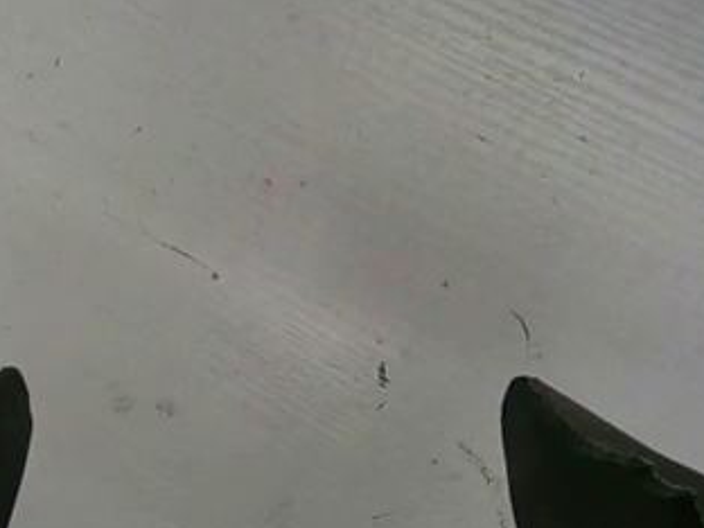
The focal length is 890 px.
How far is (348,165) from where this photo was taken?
271 mm

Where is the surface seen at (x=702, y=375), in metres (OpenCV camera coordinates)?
(0.103, 0.033, 0.264)

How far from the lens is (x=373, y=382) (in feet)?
0.915

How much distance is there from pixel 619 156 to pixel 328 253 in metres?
0.090

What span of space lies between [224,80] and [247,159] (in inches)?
0.99

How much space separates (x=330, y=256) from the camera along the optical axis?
0.276 meters

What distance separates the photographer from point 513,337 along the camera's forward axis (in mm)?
271

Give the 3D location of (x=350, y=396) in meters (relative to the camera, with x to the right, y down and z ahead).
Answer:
(-0.001, 0.042, 0.280)

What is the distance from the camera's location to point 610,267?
10.41 inches

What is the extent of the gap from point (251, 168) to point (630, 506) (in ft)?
0.651

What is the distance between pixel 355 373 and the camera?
0.916ft

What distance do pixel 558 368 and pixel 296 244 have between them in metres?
0.088

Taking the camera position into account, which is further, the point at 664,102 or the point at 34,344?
the point at 34,344

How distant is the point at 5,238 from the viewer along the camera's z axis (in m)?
0.290

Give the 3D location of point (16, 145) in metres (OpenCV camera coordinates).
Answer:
(-0.110, -0.039, 0.286)

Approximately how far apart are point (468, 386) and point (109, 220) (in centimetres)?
12.6

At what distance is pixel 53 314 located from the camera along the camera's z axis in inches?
11.46

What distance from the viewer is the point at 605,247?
26.4 centimetres

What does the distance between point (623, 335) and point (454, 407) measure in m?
0.055
